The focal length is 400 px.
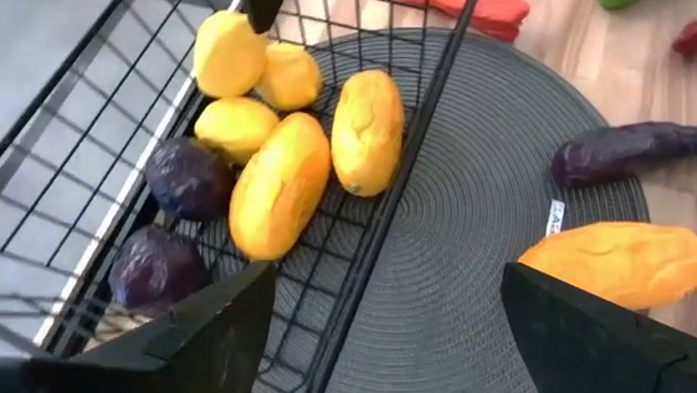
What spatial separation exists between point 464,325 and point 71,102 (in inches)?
71.83

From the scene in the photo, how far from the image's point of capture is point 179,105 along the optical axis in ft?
1.208

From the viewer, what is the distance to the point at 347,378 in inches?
10.50

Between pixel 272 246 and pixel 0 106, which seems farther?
pixel 0 106

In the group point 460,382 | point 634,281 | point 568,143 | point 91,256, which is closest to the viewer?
point 634,281

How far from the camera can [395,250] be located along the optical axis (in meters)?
0.297

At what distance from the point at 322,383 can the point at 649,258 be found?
0.203m

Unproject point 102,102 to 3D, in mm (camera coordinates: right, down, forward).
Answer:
(-945, -360, 1577)

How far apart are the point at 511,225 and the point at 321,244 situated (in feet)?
0.468

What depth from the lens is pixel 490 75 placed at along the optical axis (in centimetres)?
34.8

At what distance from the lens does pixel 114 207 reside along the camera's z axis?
13.09 inches

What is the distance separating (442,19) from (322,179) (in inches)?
8.15

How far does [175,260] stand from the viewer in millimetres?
271

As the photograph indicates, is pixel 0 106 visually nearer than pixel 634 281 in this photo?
No

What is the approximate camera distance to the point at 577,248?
0.236 meters

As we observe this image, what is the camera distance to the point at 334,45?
385 mm

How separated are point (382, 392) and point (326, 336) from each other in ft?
0.172

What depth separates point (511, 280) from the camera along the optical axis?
10.1 cm

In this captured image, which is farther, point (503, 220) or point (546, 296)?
point (503, 220)

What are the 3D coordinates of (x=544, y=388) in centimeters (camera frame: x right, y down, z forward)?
(4.4, 4.3, 8.6)

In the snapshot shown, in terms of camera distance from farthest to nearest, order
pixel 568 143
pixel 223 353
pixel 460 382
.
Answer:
1. pixel 568 143
2. pixel 460 382
3. pixel 223 353

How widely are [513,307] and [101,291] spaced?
12.57 inches

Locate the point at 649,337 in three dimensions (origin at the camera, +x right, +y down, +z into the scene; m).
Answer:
(0.050, 0.023, 0.064)
